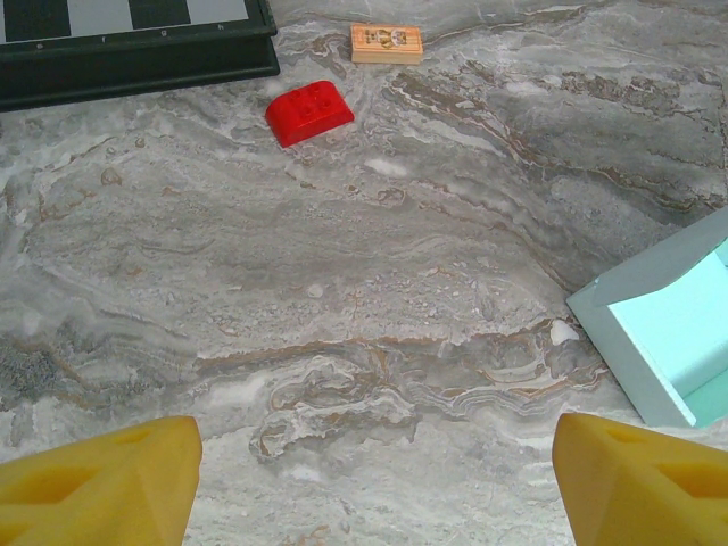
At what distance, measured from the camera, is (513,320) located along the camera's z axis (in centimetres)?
32.1

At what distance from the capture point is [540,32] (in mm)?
423

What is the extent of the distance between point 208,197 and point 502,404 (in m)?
0.251

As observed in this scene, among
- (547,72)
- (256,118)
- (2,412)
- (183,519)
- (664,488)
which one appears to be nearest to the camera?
(664,488)

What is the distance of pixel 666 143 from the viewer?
39.7 cm

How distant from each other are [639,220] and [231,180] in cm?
32.7

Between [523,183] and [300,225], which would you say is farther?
[523,183]

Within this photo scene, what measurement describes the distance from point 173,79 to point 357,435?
29.7cm

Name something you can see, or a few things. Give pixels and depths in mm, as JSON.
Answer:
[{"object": "red block", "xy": [309, 112], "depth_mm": 335}, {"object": "box", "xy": [671, 341], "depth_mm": 328}]

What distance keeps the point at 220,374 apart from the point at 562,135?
0.335m

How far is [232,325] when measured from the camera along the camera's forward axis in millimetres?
293

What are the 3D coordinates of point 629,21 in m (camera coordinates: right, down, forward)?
(0.262, -0.255, 0.445)

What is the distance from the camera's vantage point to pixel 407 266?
0.324 metres

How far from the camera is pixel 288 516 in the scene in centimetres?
26.0

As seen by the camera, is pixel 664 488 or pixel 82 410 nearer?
pixel 664 488

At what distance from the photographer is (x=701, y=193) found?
38.3cm

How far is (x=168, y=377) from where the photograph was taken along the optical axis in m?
0.277

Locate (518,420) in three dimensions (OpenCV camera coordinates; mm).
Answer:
(99, 98, 297)
